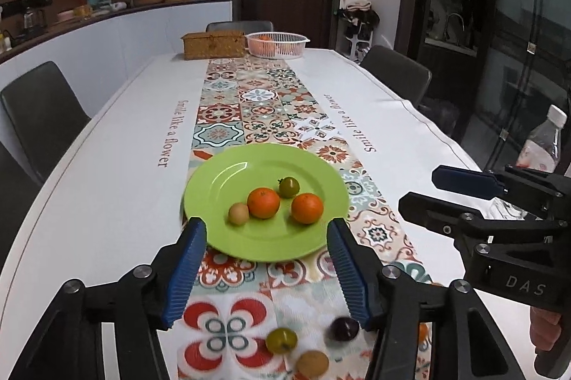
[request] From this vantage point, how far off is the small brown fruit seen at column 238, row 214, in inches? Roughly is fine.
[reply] 12 inches
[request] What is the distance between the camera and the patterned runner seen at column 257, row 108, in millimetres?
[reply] 586 millimetres
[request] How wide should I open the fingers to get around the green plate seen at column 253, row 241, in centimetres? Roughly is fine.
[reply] 21 centimetres
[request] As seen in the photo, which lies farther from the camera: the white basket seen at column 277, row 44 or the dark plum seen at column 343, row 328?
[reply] The white basket
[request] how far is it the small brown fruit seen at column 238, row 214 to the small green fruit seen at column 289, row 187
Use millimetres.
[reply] 81 millimetres
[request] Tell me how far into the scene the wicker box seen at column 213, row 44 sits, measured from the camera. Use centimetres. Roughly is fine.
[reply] 94 centimetres
